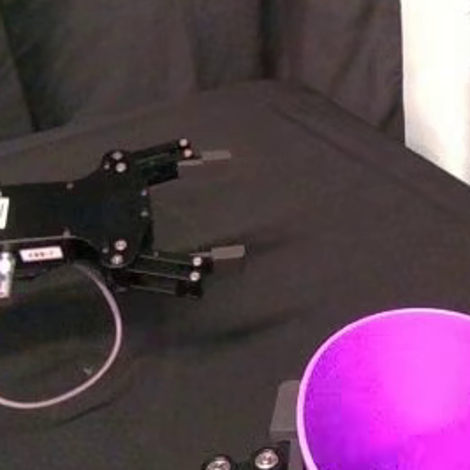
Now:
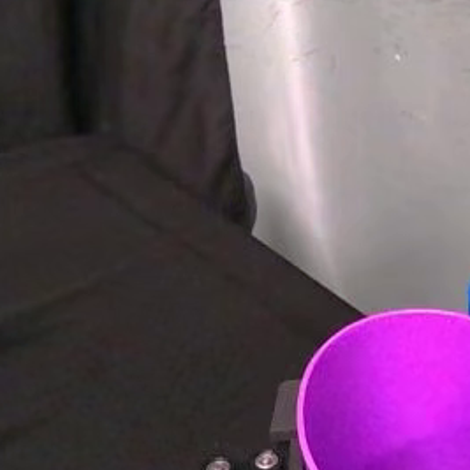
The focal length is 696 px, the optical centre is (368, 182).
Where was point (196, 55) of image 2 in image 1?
[373, 10]
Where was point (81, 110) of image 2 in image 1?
[269, 56]
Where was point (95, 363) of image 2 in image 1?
[341, 268]
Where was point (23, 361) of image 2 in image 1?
[280, 262]
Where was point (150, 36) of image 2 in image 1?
out of view
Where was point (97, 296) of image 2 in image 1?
[326, 215]
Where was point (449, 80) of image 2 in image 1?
out of view
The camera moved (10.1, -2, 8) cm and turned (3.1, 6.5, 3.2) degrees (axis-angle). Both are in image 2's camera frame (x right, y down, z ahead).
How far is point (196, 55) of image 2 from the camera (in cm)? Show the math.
Same point in image 1: (373, 10)
Lens distortion: small
With the camera's turn undone = (373, 10) rotated by (-3.1, -6.5, -3.2) degrees = (286, 51)
Shift in x = 286 - 196 = 90 px
Pixels from centre = 286 - 368 = -82 px
Depth = (focal length * move right - pixels from centre * move ahead) / shift = (696 * 10.1 - (-82) * 8) / 90 = (7029.6 - (-656)) / 90 = 7685.6 / 90 = 85.4 cm
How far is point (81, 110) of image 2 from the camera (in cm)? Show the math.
Same point in image 1: (269, 56)
Lens distortion: small
With the camera's turn undone = (269, 56) rotated by (-3.1, -6.5, -3.2) degrees = (182, 100)
Shift in x = 182 - 81 = 101 px
Pixels from centre = 182 - 368 = -186 px
Depth = (focal length * move right - pixels from centre * move ahead) / shift = (696 * 10.1 - (-186) * 8) / 101 = (7029.6 - (-1488)) / 101 = 8517.6 / 101 = 84.3 cm
